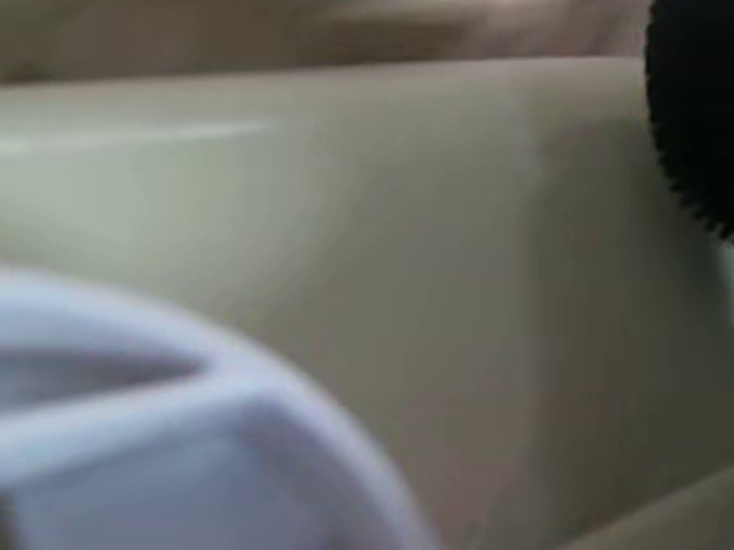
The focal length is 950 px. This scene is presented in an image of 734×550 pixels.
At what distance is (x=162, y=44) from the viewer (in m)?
0.112

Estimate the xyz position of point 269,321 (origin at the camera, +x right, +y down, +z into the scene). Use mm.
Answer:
(-7, 4, 86)

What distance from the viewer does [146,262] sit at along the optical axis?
0.084 metres

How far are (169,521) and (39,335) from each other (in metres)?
0.015

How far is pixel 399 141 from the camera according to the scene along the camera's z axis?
0.322 ft

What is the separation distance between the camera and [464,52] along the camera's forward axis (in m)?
0.132

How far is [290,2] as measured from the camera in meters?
0.113

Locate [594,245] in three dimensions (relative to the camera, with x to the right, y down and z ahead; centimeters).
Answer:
(2.5, -0.3, 10.4)

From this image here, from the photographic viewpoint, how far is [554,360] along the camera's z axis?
97mm

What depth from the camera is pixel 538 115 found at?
0.348ft

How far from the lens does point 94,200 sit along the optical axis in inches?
3.31

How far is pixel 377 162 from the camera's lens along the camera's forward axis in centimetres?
9.6

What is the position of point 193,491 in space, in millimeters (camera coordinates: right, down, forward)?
(-11, 15, 70)
